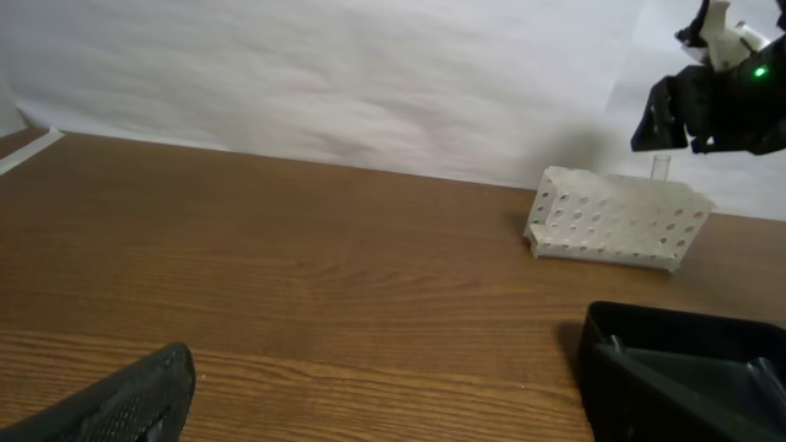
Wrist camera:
From the fingertips, how far forward (along the gripper axis) is the tray at (x=669, y=356)?

Still 20.4 cm.

What's the approach-axis offset to the rack at (x=614, y=220) from the fingertips?

Still 35.1 cm.

How far to the side of the end effector does the tray at (x=669, y=356) lie?

For the tray at (x=669, y=356): 24.0 cm to the right.

Do I correct left or right to get aligned with the rack at (x=614, y=220)?

Right, as far as I can tell.

